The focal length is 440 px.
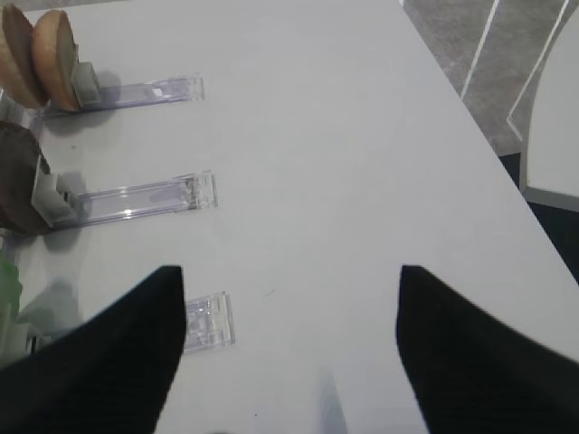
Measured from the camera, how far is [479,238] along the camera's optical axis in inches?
14.61

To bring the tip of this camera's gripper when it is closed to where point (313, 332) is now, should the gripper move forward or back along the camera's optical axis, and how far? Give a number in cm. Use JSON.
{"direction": "forward", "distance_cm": 20.4}

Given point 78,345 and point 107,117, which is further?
point 107,117

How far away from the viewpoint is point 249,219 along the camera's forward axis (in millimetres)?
388

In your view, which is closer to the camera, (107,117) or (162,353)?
(162,353)

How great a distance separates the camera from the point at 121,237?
37.9cm

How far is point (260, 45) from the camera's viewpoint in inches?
21.15

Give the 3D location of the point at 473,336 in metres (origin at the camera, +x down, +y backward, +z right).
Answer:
(0.024, -0.081, 0.033)

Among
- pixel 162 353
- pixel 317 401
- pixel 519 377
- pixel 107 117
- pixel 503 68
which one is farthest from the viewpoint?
pixel 503 68

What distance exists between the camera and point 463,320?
0.088m

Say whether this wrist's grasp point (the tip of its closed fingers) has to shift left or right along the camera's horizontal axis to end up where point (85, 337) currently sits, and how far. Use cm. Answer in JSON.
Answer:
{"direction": "left", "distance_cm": 3.7}

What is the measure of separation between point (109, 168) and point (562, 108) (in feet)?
1.653

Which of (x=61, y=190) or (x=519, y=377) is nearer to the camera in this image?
(x=519, y=377)

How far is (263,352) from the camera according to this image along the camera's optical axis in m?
0.319

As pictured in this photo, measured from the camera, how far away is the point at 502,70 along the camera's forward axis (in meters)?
1.431

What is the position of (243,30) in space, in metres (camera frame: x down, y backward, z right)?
(-0.217, -0.556, -0.061)

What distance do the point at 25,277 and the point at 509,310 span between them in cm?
37.8

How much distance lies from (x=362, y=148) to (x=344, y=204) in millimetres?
71

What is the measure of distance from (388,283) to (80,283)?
9.60 inches

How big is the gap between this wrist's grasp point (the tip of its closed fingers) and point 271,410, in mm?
207

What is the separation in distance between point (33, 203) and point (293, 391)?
0.245m

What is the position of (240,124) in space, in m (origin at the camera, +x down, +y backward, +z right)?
(-0.082, -0.457, -0.054)

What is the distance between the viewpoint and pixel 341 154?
0.430 meters

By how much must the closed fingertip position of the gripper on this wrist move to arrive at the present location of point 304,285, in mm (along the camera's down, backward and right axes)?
(40, -227, 10)

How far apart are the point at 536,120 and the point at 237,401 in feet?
1.449

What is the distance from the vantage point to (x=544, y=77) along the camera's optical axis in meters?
0.555

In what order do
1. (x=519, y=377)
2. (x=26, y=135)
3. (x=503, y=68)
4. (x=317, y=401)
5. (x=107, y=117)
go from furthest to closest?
1. (x=503, y=68)
2. (x=107, y=117)
3. (x=26, y=135)
4. (x=317, y=401)
5. (x=519, y=377)
